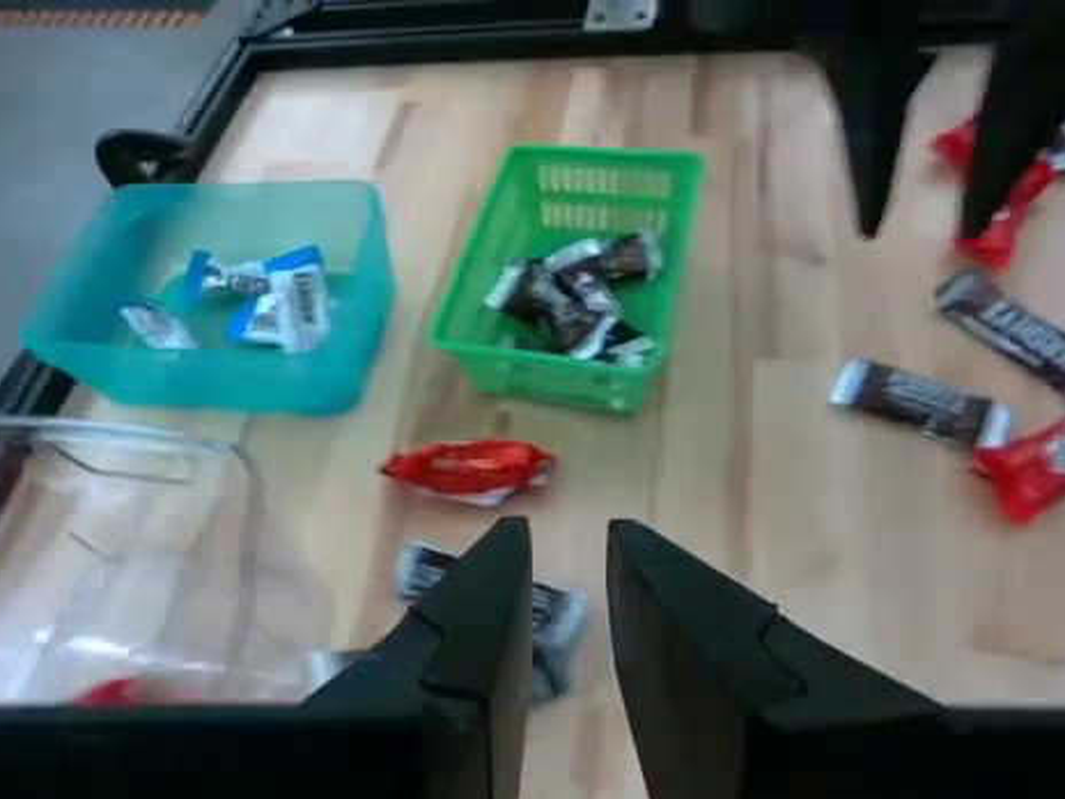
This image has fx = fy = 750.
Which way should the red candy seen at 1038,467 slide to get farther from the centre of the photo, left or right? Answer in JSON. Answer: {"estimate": "right"}
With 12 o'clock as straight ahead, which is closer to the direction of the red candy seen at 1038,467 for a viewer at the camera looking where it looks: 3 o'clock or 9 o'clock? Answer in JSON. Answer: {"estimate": "3 o'clock"}
